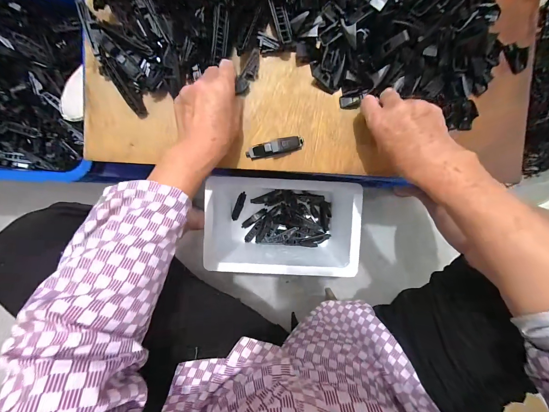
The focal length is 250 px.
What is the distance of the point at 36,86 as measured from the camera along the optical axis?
533 mm

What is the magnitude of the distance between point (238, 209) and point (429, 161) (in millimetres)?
482

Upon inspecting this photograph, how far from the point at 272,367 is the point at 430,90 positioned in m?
0.400

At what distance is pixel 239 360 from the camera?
312mm

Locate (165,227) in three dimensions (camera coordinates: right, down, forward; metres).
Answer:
(-0.110, 0.021, 0.250)

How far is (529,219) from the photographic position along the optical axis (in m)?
0.224

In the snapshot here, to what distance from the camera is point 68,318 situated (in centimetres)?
19.1

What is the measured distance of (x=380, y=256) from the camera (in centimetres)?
68.5

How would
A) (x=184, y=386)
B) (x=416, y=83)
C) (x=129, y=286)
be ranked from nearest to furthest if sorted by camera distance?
1. (x=129, y=286)
2. (x=184, y=386)
3. (x=416, y=83)

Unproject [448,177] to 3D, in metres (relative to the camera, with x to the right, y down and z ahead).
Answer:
(0.173, -0.029, 0.246)

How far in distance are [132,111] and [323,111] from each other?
277 millimetres

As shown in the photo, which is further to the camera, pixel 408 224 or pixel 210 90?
pixel 408 224

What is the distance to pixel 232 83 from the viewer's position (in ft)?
0.965

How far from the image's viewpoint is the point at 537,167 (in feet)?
2.104

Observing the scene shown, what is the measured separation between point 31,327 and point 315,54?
1.389ft

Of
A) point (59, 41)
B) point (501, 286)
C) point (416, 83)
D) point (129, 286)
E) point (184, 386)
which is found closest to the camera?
point (129, 286)

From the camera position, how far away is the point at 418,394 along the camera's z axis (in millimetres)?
314

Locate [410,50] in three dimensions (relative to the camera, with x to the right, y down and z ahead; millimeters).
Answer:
(176, -201, 321)

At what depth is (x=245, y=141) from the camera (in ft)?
1.187

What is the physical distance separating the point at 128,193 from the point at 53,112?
1.678 feet

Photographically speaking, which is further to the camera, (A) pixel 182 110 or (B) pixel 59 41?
(B) pixel 59 41

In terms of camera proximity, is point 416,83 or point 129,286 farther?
point 416,83

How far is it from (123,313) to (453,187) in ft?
1.087
